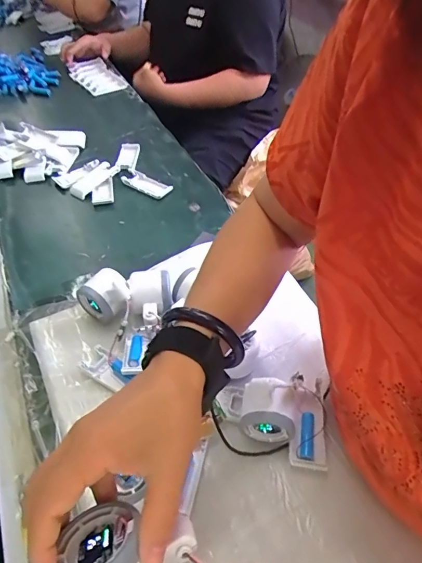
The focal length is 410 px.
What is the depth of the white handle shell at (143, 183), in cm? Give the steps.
Opposite edges: (122, 175), (168, 194)
Actual size ≈ 9.9 cm
Size in pixels = sqrt((168 - 122)^2 + (194 - 175)^2) = 50 px
Depth = focal length * actual size / size in pixels = 410 * 9.9 / 50 = 81.2 cm
